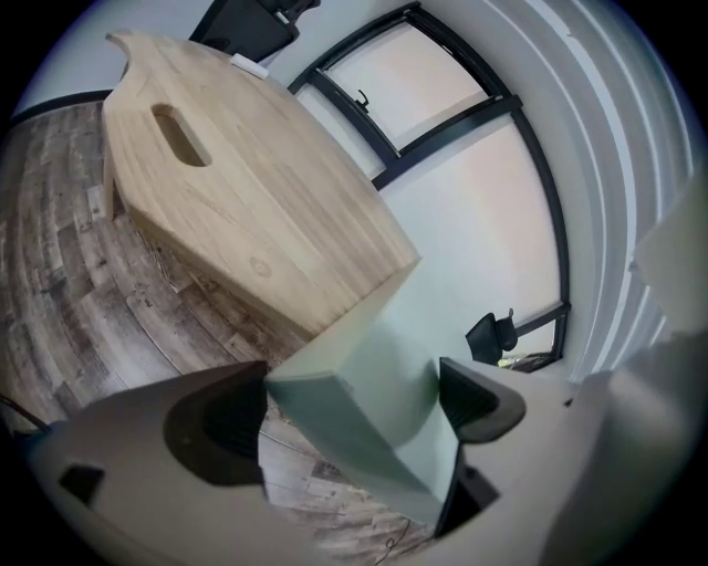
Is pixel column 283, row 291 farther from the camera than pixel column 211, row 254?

yes

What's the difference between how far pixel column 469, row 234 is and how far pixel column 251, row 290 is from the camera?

0.820 m

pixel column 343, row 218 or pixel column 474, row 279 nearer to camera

pixel column 343, row 218

